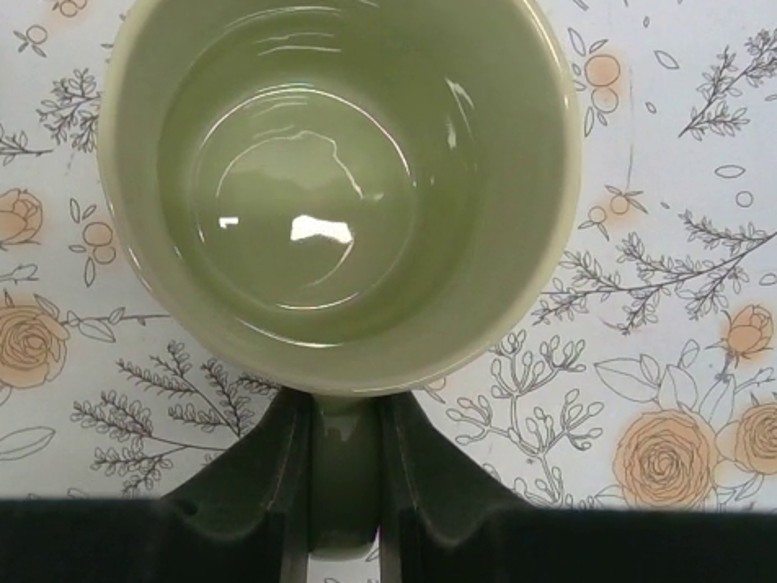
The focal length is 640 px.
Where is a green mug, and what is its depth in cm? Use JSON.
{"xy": [338, 154], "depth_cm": 15.5}
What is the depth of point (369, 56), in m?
0.144
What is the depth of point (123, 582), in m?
0.036
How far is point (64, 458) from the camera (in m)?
0.201
